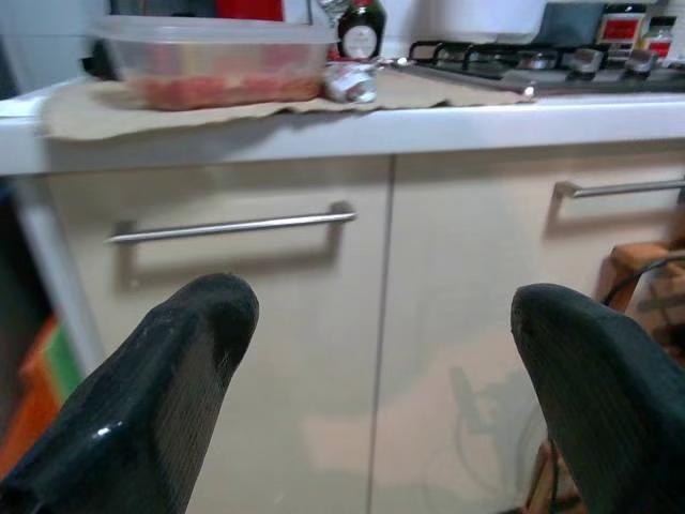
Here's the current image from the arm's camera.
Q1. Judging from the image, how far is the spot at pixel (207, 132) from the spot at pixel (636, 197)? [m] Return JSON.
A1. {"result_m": 0.473}

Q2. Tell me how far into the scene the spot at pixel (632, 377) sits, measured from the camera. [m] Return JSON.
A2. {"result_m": 0.063}

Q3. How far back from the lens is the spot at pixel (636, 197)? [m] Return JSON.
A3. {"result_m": 0.493}

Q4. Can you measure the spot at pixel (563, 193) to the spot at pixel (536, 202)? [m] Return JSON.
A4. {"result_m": 0.030}

